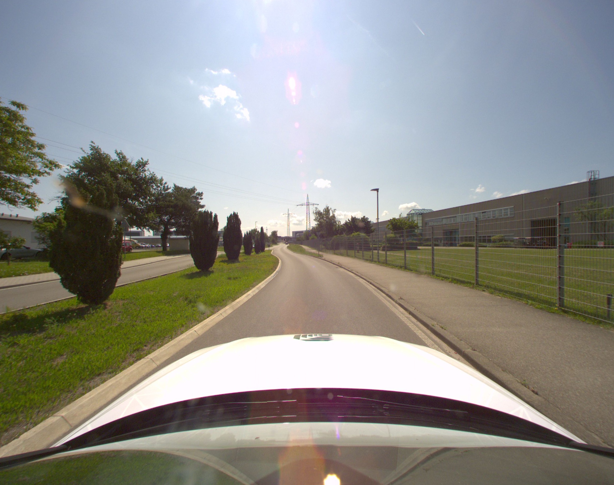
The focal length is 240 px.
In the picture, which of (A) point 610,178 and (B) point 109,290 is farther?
(A) point 610,178

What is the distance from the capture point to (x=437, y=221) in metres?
68.5

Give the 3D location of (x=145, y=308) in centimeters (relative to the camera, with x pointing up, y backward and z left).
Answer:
(-151, -550, 372)

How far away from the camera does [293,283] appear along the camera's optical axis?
30.6ft

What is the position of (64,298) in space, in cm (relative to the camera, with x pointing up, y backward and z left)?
(-162, -708, 714)

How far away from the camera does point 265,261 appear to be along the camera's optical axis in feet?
63.6

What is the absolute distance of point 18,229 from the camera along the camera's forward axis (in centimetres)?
2804

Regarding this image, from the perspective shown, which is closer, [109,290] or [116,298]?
[109,290]

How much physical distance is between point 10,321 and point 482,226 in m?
10.9

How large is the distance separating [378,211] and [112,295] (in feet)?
48.9

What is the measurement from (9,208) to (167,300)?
58.5ft

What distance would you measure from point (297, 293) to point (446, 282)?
5.24 metres

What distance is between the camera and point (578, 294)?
5155 mm

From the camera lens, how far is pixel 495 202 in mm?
50293

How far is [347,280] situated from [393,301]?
3.88 metres

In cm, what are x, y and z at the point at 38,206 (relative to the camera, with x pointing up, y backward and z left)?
(228, -1568, 1748)

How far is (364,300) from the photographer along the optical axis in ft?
21.4

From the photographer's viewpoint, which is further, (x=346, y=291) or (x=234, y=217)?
(x=234, y=217)

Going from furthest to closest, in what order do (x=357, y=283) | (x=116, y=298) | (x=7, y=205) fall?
(x=7, y=205)
(x=357, y=283)
(x=116, y=298)

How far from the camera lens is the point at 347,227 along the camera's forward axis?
2583 inches

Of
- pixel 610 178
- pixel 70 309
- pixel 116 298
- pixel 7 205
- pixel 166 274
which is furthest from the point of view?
pixel 610 178

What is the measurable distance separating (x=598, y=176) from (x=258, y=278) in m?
52.5

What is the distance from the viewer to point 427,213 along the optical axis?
72.1 meters
